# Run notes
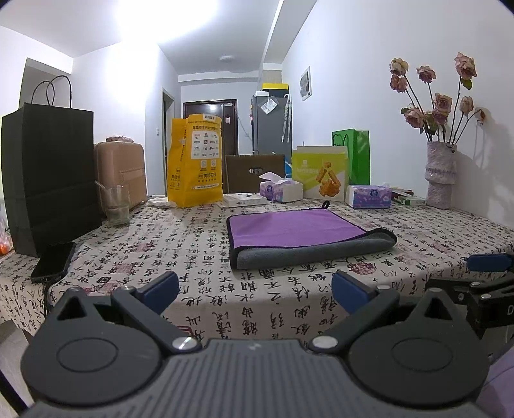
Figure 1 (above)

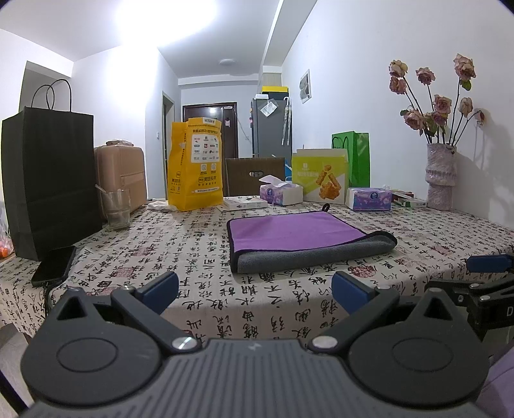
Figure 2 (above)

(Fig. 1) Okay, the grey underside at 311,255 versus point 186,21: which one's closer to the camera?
grey underside at 311,255

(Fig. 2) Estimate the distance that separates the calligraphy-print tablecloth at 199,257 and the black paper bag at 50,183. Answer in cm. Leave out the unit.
37.0

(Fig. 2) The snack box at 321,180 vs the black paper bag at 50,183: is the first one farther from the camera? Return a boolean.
True

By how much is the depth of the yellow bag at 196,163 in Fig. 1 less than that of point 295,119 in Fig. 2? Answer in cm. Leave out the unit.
232.9

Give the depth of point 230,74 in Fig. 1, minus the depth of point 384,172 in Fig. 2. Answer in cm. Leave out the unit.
306.8

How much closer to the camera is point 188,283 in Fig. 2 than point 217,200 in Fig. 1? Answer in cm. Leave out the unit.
54.1

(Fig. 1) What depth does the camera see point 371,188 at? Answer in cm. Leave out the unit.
67.6

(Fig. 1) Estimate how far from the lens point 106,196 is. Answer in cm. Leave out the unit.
54.3

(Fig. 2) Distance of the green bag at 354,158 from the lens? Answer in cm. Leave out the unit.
82.4

